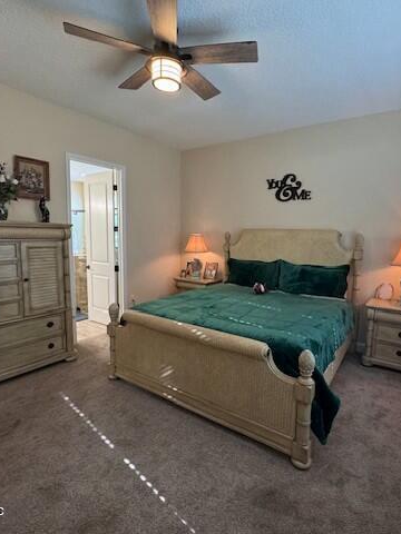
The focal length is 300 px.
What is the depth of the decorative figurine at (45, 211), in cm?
309.6
